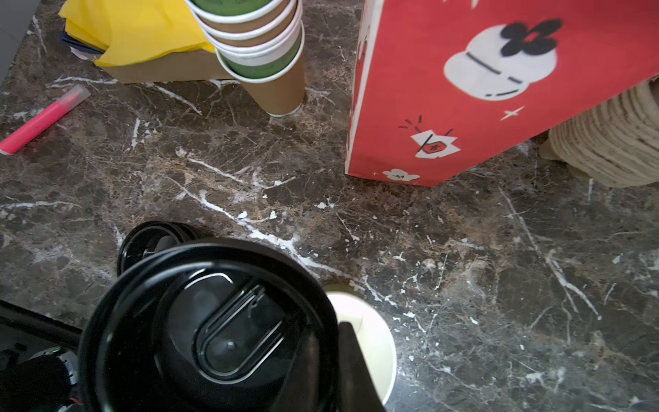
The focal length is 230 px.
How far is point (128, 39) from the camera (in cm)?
27.1
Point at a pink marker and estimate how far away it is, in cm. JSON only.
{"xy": [76, 95], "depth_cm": 31.5}
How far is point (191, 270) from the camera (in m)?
0.09
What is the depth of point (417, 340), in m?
0.27
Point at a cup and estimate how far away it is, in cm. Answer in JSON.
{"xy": [239, 23], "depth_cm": 16.4}
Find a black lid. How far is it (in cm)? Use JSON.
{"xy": [197, 327], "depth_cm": 10.2}
